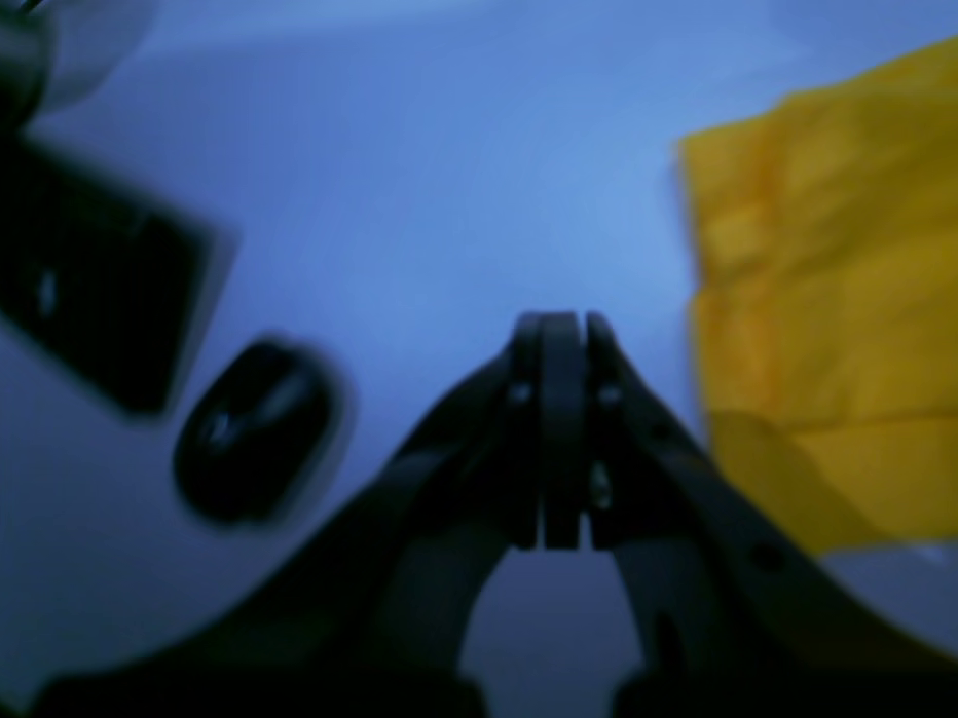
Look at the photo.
How far should the jaws open to grab the black mouse at <261, 417>? I'd estimate 2.4 in.
Measure the black mouse at <261, 417> for me, longest side. 3.7 in, roughly.
Checking: how far is the black mouse at <261, 417> from my camera right now? Around 10.6 in.
